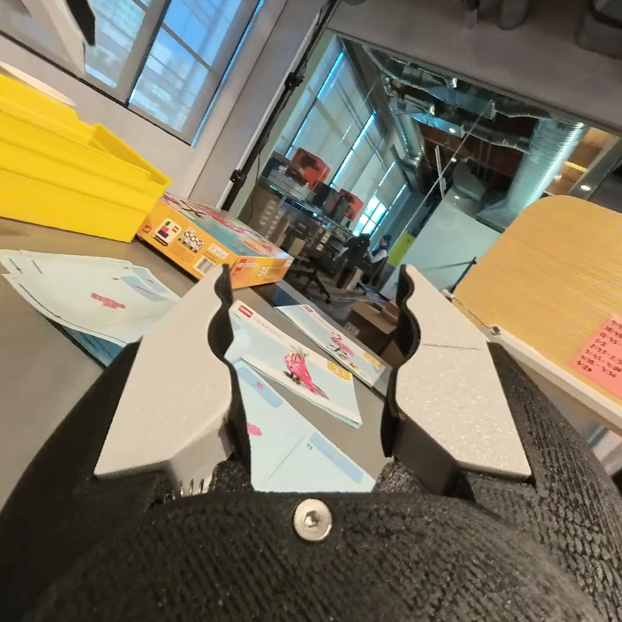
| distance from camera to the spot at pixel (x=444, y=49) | 2.6m |
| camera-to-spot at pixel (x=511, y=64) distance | 2.4m |
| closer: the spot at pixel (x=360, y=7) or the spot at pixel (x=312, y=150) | the spot at pixel (x=360, y=7) |
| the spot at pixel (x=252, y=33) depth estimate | 3.0m |
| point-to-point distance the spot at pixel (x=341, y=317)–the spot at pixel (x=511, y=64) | 2.7m |
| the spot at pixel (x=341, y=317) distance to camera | 3.8m |
